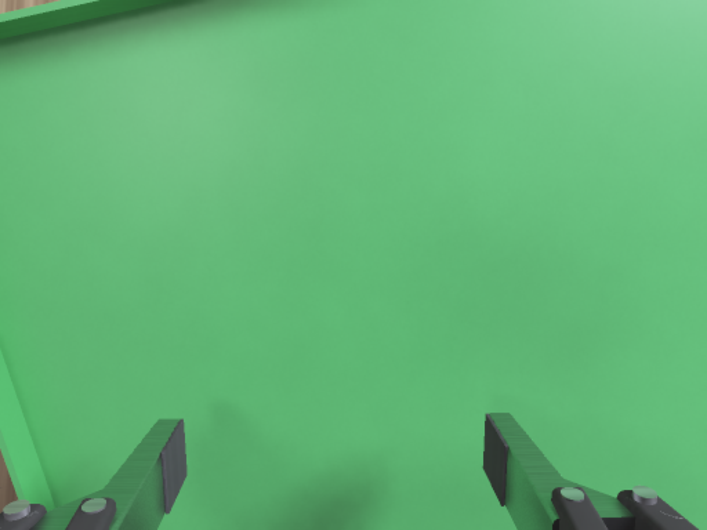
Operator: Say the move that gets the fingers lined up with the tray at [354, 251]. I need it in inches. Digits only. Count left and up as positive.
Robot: -0.2, 1.9
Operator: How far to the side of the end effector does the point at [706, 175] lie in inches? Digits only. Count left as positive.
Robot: -4.8
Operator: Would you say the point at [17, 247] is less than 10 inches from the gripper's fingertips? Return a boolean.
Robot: True
